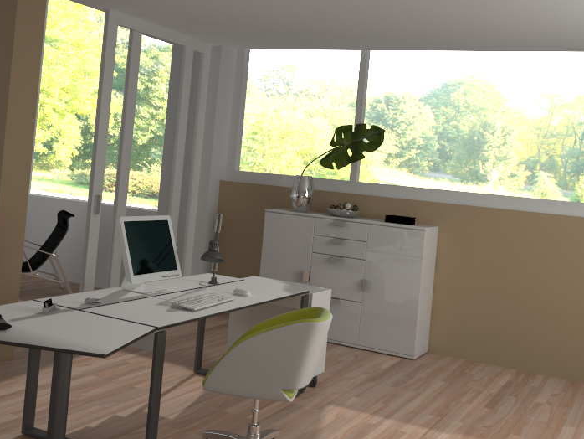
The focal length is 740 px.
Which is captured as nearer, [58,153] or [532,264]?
[532,264]

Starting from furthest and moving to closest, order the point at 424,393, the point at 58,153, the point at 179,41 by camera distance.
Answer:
the point at 58,153 > the point at 179,41 > the point at 424,393

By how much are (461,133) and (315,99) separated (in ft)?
4.81

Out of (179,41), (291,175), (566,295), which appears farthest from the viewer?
(291,175)

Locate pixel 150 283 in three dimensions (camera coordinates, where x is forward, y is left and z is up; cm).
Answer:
(462, 88, -39)

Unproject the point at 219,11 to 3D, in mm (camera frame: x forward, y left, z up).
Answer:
(5516, 553, 1585)

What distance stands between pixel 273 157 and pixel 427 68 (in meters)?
1.75

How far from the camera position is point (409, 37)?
587 cm

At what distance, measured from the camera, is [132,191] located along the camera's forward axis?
6395 mm

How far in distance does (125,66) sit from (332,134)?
6.69ft

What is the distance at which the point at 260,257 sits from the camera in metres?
7.23

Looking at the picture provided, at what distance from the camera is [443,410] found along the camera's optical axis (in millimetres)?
4895

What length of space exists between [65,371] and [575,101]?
4554 millimetres

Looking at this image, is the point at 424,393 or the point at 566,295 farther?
the point at 566,295

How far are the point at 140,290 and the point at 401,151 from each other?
3.16 metres

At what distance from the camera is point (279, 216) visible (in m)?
6.70

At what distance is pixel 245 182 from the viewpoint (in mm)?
7398

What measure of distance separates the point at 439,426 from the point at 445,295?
6.39 ft

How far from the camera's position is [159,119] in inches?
260

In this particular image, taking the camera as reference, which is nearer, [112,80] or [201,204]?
[112,80]

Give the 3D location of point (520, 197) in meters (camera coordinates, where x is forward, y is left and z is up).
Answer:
(6.17, -1.92, 0.19)

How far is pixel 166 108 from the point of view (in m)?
6.66

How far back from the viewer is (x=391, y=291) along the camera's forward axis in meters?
6.22
